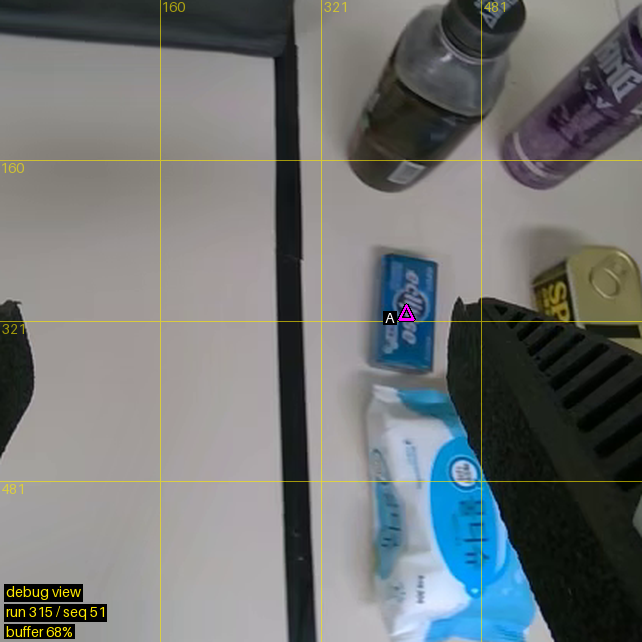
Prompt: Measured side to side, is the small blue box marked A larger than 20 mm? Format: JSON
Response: {"answer": true}

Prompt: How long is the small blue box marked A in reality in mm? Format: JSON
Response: {"answer_mm": 81}

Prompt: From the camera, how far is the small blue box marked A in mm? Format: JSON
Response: {"answer_mm": 411}

